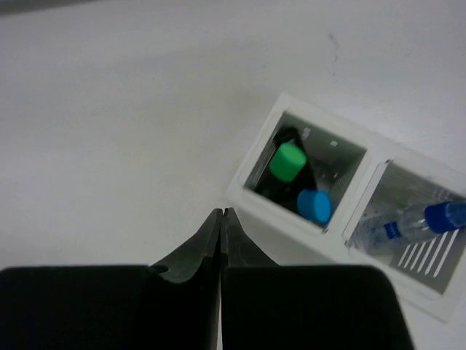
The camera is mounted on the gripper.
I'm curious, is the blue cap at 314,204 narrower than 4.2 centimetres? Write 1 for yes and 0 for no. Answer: 1
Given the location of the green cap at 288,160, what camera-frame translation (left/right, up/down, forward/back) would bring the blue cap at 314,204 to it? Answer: 2 centimetres left, 3 centimetres up and 1 centimetre forward
